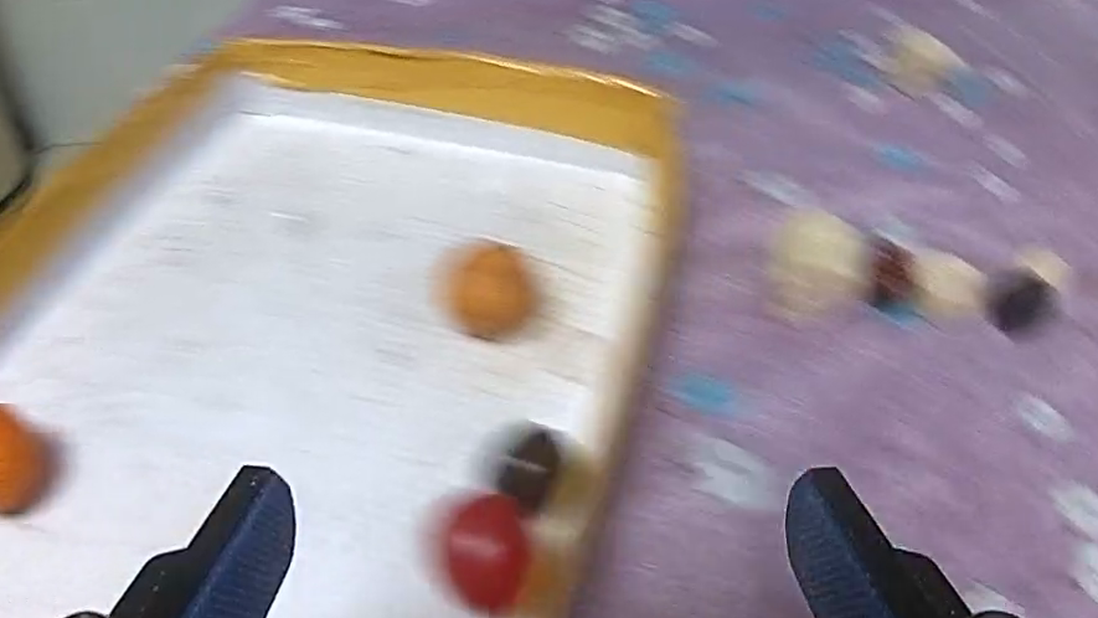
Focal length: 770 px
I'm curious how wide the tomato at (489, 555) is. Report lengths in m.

0.020 meters.

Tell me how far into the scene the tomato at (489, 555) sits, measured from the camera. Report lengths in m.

0.166 meters.

